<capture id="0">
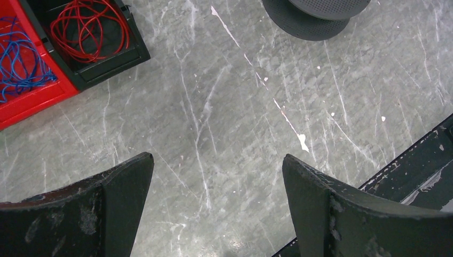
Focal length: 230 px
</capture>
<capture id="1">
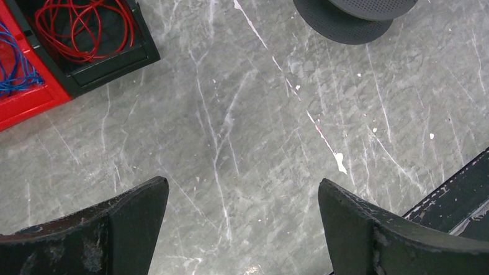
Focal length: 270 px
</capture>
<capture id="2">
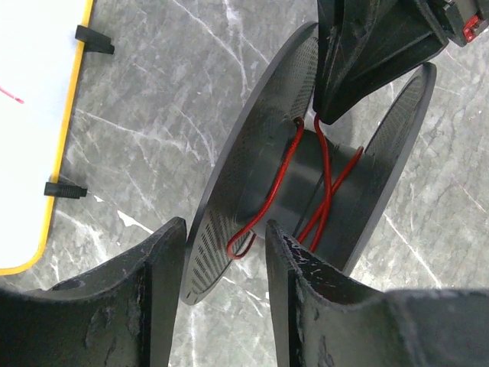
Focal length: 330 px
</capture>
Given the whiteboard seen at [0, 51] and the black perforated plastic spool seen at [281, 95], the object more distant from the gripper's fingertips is the whiteboard.
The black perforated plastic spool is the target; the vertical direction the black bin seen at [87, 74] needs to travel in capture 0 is up.
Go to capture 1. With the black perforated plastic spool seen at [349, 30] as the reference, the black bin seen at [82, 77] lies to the left in the picture.
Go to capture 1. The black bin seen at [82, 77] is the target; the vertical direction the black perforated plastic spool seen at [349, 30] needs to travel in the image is down.
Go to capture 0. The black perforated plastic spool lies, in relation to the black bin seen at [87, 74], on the right side of it in the image.
